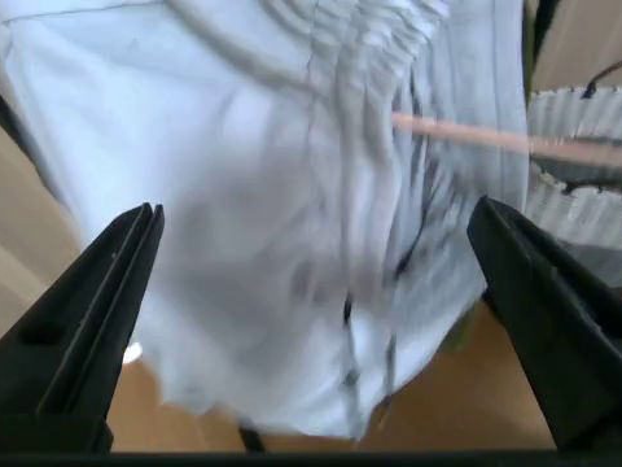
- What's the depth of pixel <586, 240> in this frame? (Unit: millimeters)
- Pixel <586, 240> sits about 939 mm away.
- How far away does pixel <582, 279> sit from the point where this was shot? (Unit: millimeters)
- 135 mm from the camera.
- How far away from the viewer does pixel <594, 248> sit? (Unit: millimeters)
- Roughly 946 mm.
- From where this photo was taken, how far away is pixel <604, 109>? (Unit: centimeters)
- Close to 106.3 cm.
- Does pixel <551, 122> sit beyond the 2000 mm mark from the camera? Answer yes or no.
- no
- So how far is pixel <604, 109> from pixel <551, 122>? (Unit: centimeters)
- Roughly 11.6 cm.
